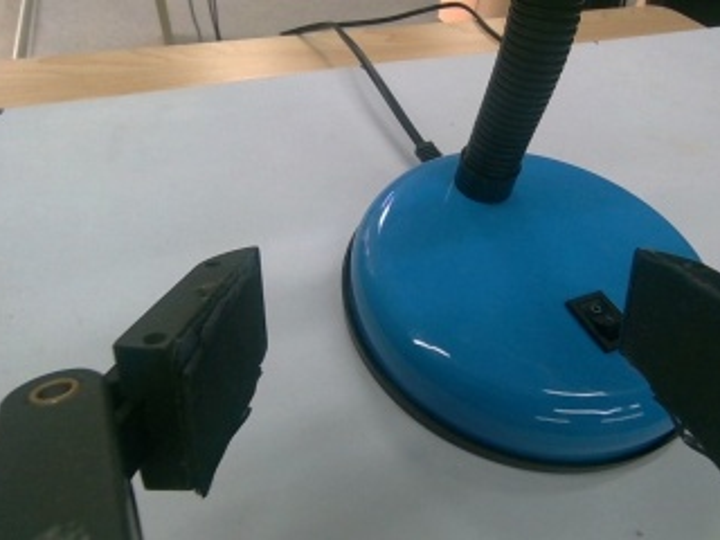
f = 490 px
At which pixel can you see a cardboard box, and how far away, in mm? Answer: I can't find the cardboard box in this picture.
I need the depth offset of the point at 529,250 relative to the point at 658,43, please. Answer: -213 millimeters.
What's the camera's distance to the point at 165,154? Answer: The depth is 245 millimeters.
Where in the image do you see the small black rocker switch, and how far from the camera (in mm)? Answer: 597,316, 154 millimeters
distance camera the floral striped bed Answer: I can't spot any floral striped bed.
